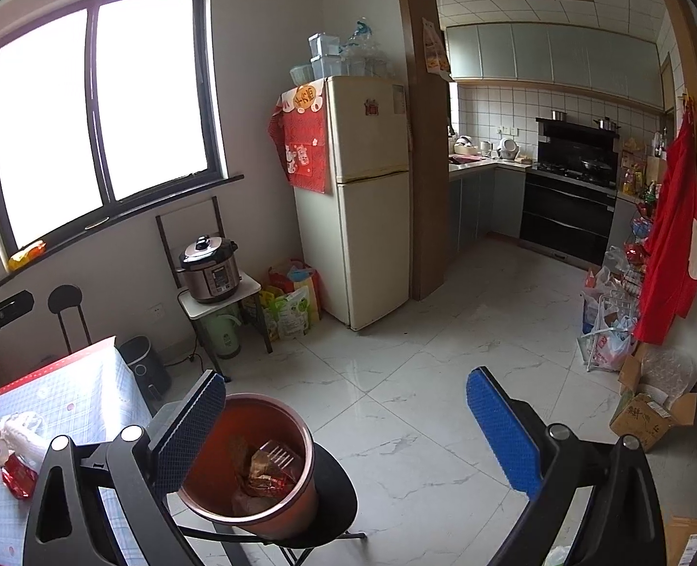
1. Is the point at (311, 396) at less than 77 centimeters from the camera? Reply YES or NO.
NO
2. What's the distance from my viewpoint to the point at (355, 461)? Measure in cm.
I'd say 102.7 centimeters.
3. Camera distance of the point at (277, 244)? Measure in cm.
186.0 centimeters from the camera.
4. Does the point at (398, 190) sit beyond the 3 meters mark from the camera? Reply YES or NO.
NO
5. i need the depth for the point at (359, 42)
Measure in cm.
109.9 centimeters.
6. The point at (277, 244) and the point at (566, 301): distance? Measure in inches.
They're about 82.8 inches apart.
